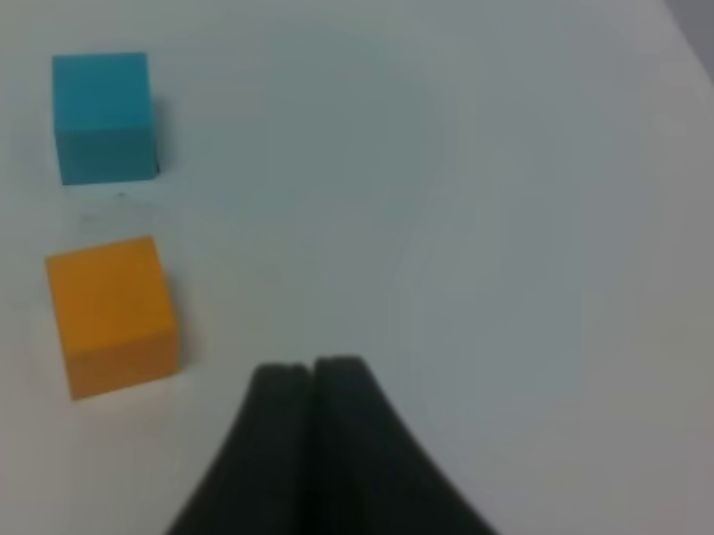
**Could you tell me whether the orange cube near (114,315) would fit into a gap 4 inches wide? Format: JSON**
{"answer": true}

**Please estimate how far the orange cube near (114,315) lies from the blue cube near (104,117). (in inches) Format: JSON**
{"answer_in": 3.7}

